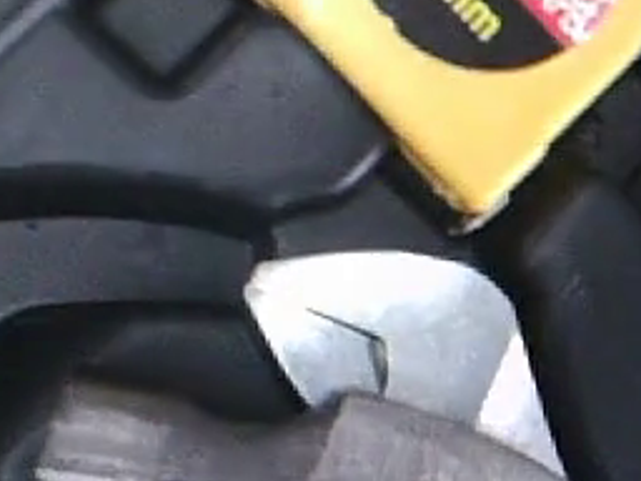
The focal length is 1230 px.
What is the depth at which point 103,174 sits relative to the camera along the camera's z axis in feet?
0.557

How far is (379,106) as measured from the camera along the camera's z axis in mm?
173

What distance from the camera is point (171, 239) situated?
0.632ft

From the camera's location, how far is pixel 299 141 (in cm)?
17.3

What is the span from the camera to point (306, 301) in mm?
175

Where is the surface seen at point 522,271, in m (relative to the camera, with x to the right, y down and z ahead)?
(0.029, 0.004, 0.178)

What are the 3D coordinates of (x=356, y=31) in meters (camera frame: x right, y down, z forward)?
(0.005, -0.028, 0.172)

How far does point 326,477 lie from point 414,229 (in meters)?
0.044

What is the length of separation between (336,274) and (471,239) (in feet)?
0.070

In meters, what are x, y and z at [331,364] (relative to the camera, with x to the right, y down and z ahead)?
(0.002, 0.017, 0.174)

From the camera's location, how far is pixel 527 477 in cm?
16.3

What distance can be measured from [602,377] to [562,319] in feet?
0.035

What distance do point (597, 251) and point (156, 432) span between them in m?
0.067

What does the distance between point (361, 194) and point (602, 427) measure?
5.0cm

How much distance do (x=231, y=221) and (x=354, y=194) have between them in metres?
0.018

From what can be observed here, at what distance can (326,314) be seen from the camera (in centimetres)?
17.5

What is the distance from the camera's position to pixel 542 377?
179mm

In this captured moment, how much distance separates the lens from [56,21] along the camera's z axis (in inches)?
6.66
